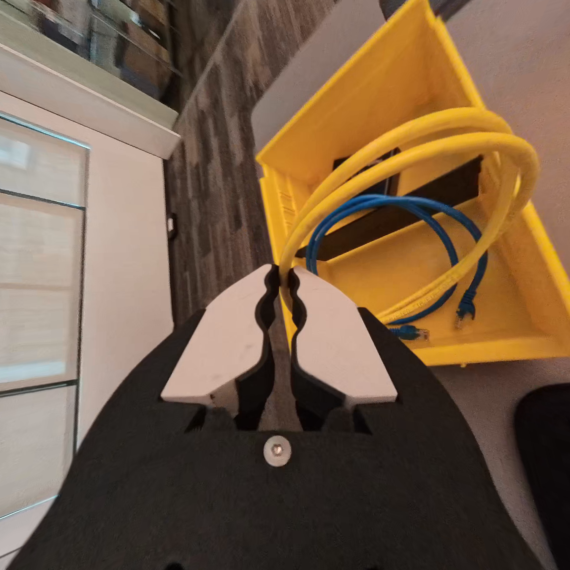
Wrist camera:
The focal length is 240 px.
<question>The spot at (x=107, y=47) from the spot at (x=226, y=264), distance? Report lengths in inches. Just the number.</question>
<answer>110.8</answer>
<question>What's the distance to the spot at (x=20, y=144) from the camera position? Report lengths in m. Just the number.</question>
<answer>2.064</answer>
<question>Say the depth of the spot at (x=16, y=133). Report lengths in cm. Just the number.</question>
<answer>207.4</answer>
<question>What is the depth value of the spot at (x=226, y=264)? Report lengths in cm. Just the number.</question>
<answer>188.3</answer>
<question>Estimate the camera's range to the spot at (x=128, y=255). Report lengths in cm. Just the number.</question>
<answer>234.2</answer>
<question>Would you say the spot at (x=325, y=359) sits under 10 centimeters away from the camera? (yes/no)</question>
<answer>Yes.</answer>
